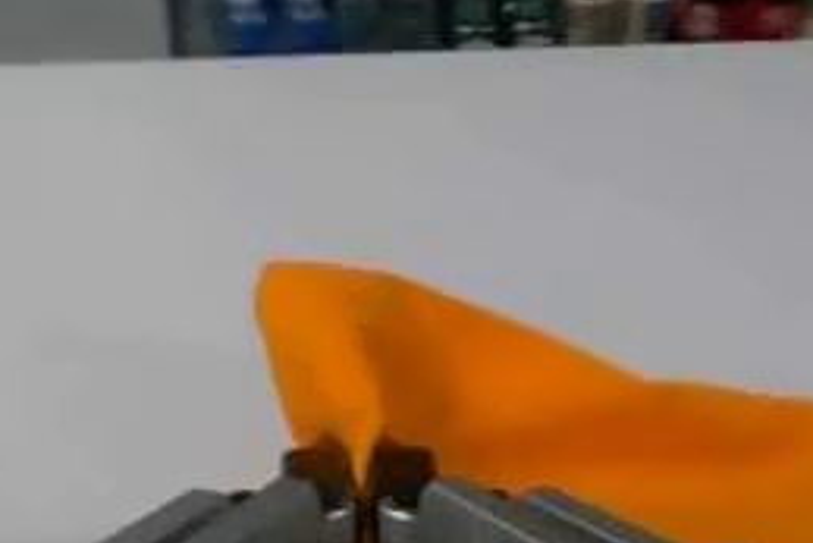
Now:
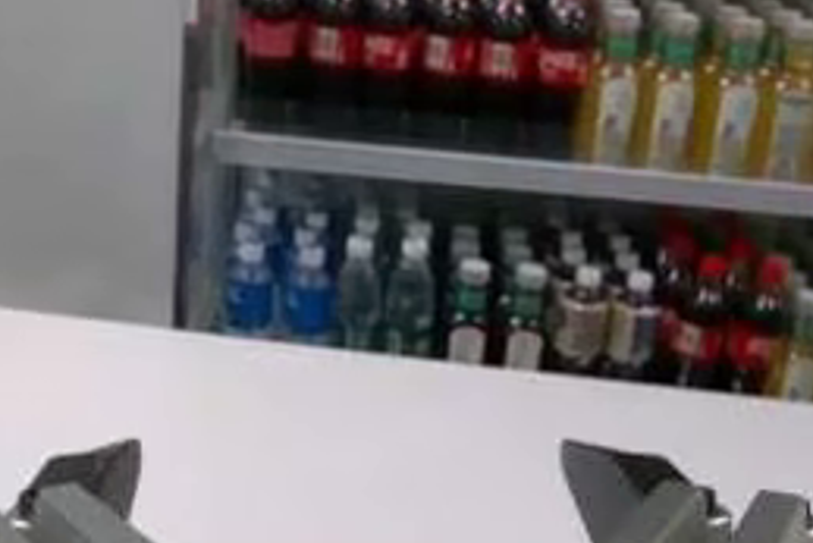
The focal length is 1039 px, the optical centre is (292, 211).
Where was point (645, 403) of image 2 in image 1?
[662, 66]
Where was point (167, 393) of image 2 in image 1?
[167, 124]
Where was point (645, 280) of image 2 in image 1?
out of view
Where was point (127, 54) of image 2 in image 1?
out of view
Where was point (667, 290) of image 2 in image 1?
out of view
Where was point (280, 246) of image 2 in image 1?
out of view
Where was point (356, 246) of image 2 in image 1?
out of view
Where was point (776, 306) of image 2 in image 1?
out of view
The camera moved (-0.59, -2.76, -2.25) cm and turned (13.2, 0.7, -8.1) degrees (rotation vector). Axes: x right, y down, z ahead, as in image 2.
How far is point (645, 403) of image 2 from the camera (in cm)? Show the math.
Same point in image 1: (662, 66)
Lens distortion: small
Corrected for the turn = (662, 66) rotated by (-13.2, -0.7, 8.1) degrees = (648, 358)
Shift in y = 358 − 403 = -45 px
Pixels from centre = 358 − 211 = 147 px
Depth = (focal length × move down − pixels from centre × move ahead) ÷ shift = (1039 × (-2.76) − 147 × (-2.25)) ÷ (-45) = (-2867.64 − (-330.75)) ÷ (-45) = -2536.89 ÷ (-45) = 56.4 cm
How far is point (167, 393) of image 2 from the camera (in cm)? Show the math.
Same point in image 1: (167, 124)
Lens distortion: small
Corrected for the turn = (167, 124) rotated by (-13.2, -0.7, 8.1) degrees = (150, 346)
Shift in y = 346 − 393 = -47 px
Pixels from centre = 346 − 211 = 135 px
Depth = (focal length × move down − pixels from centre × move ahead) ÷ shift = (1039 × (-2.76) − 135 × (-2.25)) ÷ (-47) = (-2867.64 − (-303.75)) ÷ (-47) = -2563.89 ÷ (-47) = 54.6 cm
